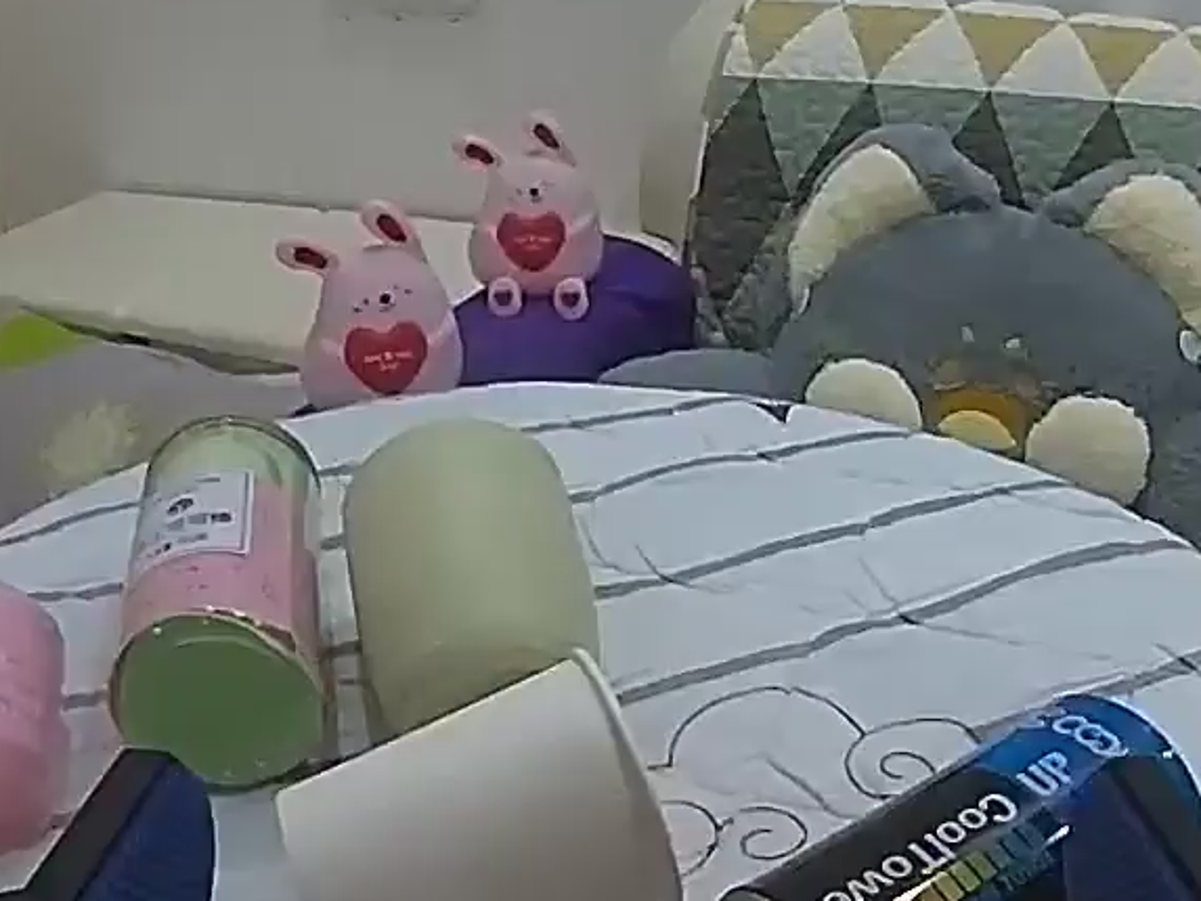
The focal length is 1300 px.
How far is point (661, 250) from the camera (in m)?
1.254
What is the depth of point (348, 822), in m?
0.298
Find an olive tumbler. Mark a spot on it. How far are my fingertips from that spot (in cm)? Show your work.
Where the fingertips would meet: pixel (643, 788), depth: about 12.9 cm
Olive tumbler: pixel (470, 564), depth: about 38.1 cm
Forward = object depth - fingertip depth = 38.1 - 12.9 = 25.2 cm
Right of the fingertips: about -4.9 cm
Down from the fingertips: about 0.3 cm
Distance = sqrt(forward^2 + right^2 + down^2) = sqrt(25.2^2 + (-4.9)^2 + 0.3^2) = 25.7 cm
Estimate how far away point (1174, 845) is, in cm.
9.5
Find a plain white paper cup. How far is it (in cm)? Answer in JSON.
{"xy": [476, 820], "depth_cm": 29.8}
